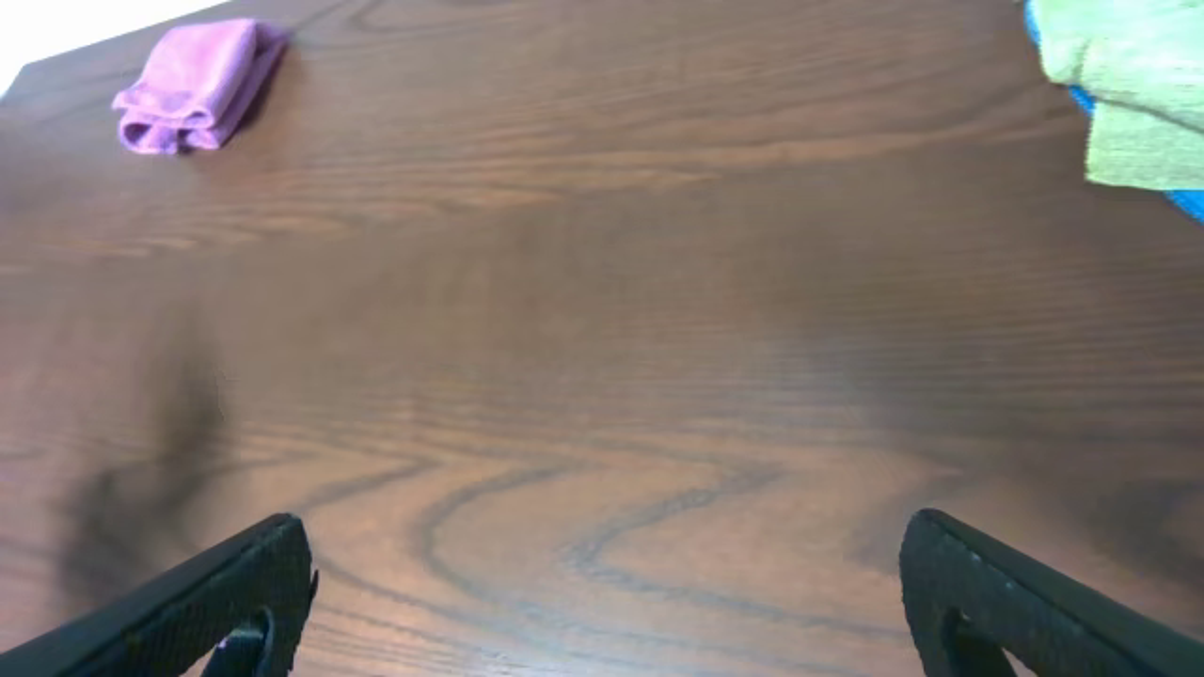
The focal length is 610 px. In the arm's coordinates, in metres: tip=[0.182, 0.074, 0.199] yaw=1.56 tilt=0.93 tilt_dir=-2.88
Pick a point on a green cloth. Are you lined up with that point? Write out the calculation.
Green cloth: at (1122, 46)
Where the gripper would land if lowered vertically: (755, 607)
Gap right in the picture ≈ 0.193 m
Gap up in the picture ≈ 0.233 m
Picture right, in the arm's axes = (cos(yaw), sin(yaw)) = (cos(1.56), sin(1.56)) = (0.011, 1.000)
Picture up, in the arm's axes = (-sin(yaw), cos(yaw)) = (-1.000, 0.011)
Move = gap right · picture right + gap up · picture up = 0.193 · (0.011, 1.000) + 0.233 · (-1.000, 0.011) = (-0.231, 0.196) m
New position = tip + move = (0.182, 0.074) + (-0.231, 0.196) = (-0.049, 0.270) m
Distance to move = √((-0.231)² + 0.196²) = 0.303 m
Lined up (within 0.02 m)? 0.303 ≥ 0.02, so no
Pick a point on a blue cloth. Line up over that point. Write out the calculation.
Blue cloth: at (1189, 198)
Where the gripper would land if lowered vertically: (755, 607)
Gap right in the picture ≈ 0.213 m
Gap up in the picture ≈ 0.170 m
Picture right, in the arm's axes = (cos(yaw), sin(yaw)) = (cos(1.56), sin(1.56)) = (0.011, 1.000)
Picture up, in the arm's axes = (-sin(yaw), cos(yaw)) = (-1.000, 0.011)
Move = gap right · picture right + gap up · picture up = 0.213 · (0.011, 1.000) + 0.170 · (-1.000, 0.011) = (-0.168, 0.215) m
New position = tip + move = (0.182, 0.074) + (-0.168, 0.215) = (0.014, 0.289) m
Distance to move = √((-0.168)² + 0.215²) = 0.273 m
Lined up already (within 0.02 m)? 0.273 ≥ 0.02, so no
